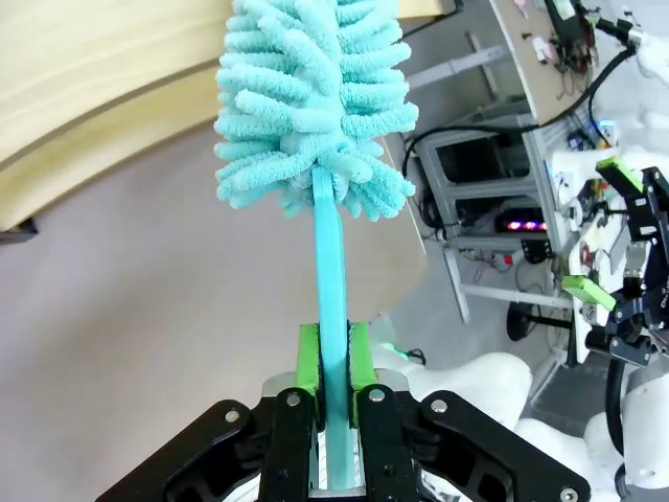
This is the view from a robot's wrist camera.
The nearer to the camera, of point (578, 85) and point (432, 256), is point (578, 85).
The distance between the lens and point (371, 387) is 0.12 m.
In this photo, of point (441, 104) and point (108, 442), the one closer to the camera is point (108, 442).
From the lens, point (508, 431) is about 0.09 m away.
